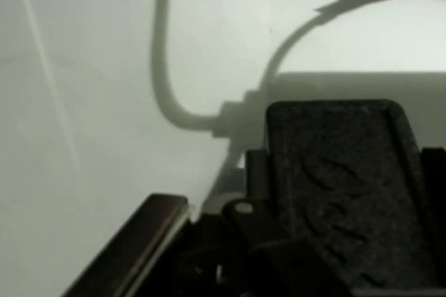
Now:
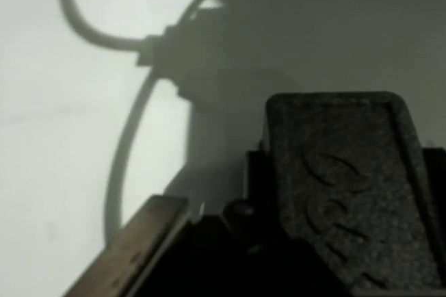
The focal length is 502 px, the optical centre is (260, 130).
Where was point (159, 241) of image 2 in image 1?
on the gripper
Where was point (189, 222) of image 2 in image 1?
on the gripper
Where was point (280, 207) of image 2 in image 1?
on the gripper
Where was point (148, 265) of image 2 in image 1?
on the gripper
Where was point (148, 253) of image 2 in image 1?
on the gripper
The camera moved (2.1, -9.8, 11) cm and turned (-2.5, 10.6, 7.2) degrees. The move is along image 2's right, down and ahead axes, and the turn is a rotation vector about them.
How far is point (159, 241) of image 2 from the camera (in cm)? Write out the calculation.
Same point in image 1: it moves with the camera, so can't triangulate
Depth ≈ 10.6 cm
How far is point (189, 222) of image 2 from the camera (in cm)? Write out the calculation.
Same point in image 1: it moves with the camera, so can't triangulate
Depth ≈ 11.6 cm
